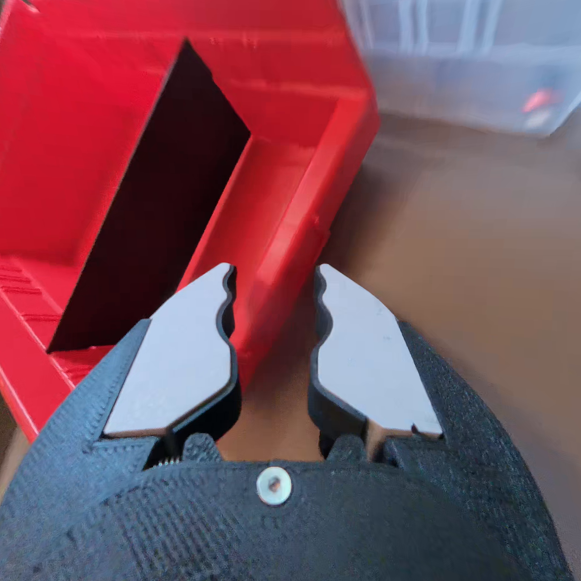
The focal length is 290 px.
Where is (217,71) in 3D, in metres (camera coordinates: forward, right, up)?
(0.166, -0.043, 0.128)

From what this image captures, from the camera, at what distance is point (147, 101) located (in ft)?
0.841

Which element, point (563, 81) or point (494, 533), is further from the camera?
point (563, 81)

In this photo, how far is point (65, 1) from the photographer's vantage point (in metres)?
0.178

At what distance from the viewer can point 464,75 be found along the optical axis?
0.134 m

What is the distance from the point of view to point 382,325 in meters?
0.093

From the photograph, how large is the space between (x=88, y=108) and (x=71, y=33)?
0.065 m

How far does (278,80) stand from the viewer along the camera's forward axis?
15.0cm

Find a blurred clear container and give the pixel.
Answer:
(491, 36)

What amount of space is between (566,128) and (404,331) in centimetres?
14.5

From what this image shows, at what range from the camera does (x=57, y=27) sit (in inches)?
8.43

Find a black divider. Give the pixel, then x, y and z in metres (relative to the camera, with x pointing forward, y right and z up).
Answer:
(155, 204), at (0.178, -0.086, 0.054)

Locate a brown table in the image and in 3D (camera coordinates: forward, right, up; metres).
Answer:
(491,316), at (0.149, 0.099, -0.013)

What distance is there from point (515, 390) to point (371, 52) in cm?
17.6

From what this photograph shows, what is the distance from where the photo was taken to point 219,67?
0.162 meters

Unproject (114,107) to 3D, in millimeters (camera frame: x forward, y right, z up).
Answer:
(281, -178, 185)

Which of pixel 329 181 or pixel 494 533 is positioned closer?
pixel 494 533

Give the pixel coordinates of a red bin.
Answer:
[43, 130]

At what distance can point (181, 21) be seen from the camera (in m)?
0.145

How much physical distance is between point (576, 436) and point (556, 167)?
123mm

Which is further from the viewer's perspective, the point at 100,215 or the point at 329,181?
the point at 100,215
